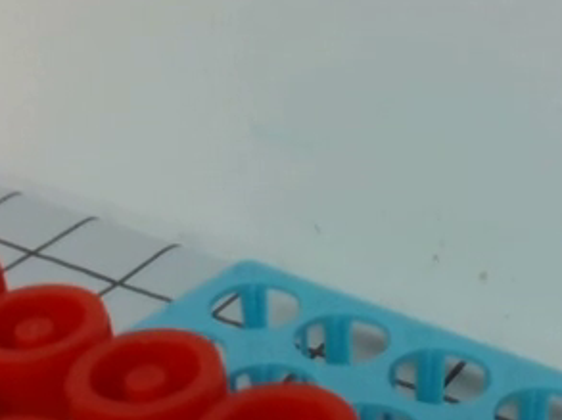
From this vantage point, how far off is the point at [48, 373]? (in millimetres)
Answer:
216 millimetres
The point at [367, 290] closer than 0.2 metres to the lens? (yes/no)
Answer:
no
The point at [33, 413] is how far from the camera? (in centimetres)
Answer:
21.6 centimetres
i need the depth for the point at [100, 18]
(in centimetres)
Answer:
45.5 centimetres
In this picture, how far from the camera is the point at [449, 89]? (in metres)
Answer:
0.372 metres
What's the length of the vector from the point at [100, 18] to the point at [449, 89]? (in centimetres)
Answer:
15.3 centimetres
